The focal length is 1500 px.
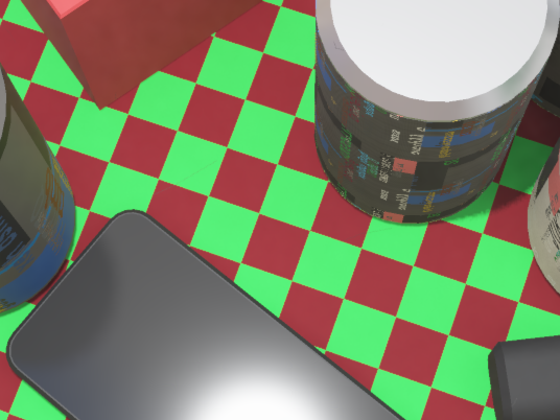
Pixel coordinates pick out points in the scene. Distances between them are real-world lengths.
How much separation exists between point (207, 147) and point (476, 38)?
0.146m

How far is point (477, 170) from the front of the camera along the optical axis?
46.2 centimetres

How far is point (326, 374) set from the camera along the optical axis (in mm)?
492

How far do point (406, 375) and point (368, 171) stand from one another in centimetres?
7.8

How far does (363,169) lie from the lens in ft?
1.522

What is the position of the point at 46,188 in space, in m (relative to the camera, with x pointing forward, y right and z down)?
(0.455, -0.071, -0.007)

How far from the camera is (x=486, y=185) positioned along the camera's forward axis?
0.501m

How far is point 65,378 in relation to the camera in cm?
49.4

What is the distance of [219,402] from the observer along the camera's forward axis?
1.610ft

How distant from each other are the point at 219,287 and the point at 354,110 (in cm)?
10.7

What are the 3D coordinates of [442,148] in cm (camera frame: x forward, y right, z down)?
(42.3, 4.6, -1.7)

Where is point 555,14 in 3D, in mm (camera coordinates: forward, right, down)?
(404, 74, -53)

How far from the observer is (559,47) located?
18.38 inches

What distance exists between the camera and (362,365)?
0.501 m

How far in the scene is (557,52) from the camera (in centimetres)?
47.1
